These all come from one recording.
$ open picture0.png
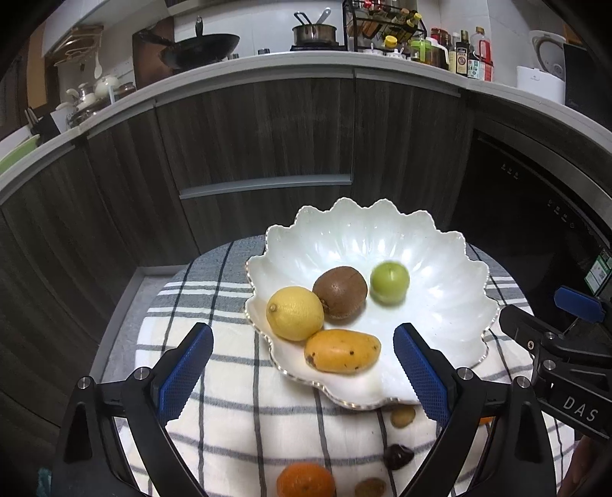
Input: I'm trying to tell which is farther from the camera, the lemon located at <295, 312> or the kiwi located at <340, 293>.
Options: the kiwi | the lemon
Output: the kiwi
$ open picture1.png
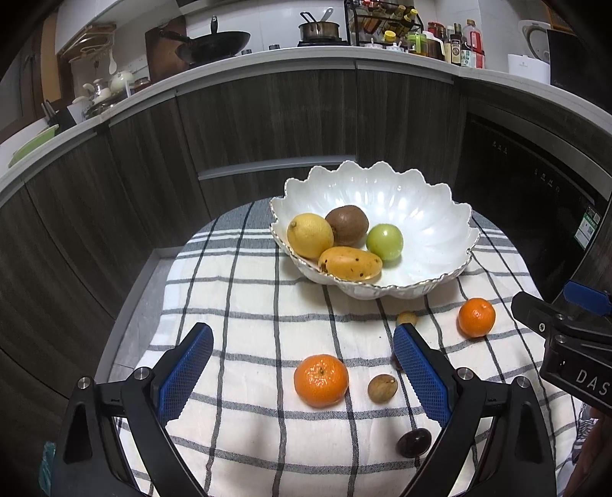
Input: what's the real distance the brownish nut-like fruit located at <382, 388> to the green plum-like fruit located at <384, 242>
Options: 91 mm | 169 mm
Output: 169 mm
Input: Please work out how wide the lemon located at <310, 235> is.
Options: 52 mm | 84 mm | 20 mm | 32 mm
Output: 52 mm
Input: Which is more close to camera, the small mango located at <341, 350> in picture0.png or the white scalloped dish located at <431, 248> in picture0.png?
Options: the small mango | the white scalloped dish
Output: the small mango
